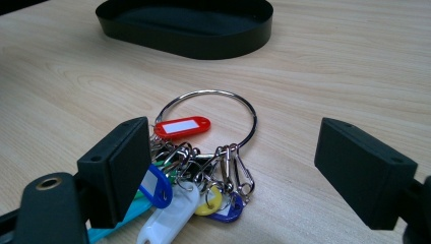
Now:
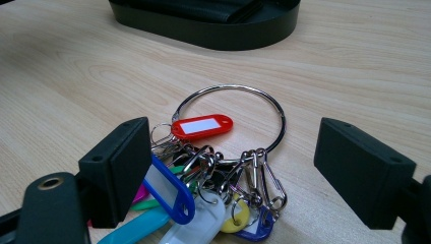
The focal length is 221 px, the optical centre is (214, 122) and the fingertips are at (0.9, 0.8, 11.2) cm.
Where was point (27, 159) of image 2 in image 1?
[19, 162]
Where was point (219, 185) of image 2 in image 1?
[194, 175]
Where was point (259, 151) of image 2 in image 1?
[232, 146]
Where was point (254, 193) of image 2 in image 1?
[227, 182]
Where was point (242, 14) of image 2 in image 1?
[221, 27]
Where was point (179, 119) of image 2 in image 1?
[161, 121]
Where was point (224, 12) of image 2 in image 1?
[204, 25]
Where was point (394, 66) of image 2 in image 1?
[354, 71]
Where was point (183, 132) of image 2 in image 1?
[165, 132]
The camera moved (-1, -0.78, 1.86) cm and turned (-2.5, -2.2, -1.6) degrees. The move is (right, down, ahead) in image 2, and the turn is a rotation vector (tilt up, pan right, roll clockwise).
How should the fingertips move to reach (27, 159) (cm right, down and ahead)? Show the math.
Same point in image 1: (19, 162)
Lens distortion: small
Corrected for the turn = (19, 162) rotated by (2.5, 2.2, 1.6) degrees = (34, 146)
Disparity in y = 146 - 159 = -13 px
Pixels from centre = 146 - 122 = 24 px
Depth = (focal length * move down - pixels from centre * move ahead) / disparity = (221 * (-0.78) - 24 * 1.86) / (-13) = (-172.38 - 44.64) / (-13) = -217.02 / (-13) = 16.7 cm
Right of the camera = (x - centre x) * depth / focal length = (27 - 214) * 16.7 / 221 = -14.1 cm
Down from the camera = (y - centre y) * depth / focal length = (159 - 122) * 16.7 / 221 = 2.8 cm
From the fingertips = (right, down, depth) - fingertips = (-14.1, 2.8, 16.7) - (0.9, 0.8, 11.2) = (-15.0, 2.0, 5.5) cm
Is that point where the fingertips would close? no
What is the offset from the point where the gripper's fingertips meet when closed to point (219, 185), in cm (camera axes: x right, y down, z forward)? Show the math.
Same point in image 1: (194, 175)
Lens distortion: small
Corrected for the turn = (194, 175) rotated by (2.5, 2.2, 1.6) degrees = (201, 164)
Disparity in y = 164 - 185 = -21 px
Pixels from centre = 164 - 122 = 42 px
Depth = (focal length * move down - pixels from centre * move ahead) / disparity = (221 * (-0.78) - 42 * 1.86) / (-21) = (-172.38 - 78.12) / (-21) = -250.5 / (-21) = 11.9 cm
Right of the camera = (x - centre x) * depth / focal length = (219 - 214) * 11.9 / 221 = 0.3 cm
Down from the camera = (y - centre y) * depth / focal length = (185 - 122) * 11.9 / 221 = 3.4 cm
From the fingertips = (right, down, depth) - fingertips = (0.3, 3.4, 11.9) - (0.9, 0.8, 11.2) = (-0.6, 2.6, 0.7) cm
Is that point where the fingertips would close? no
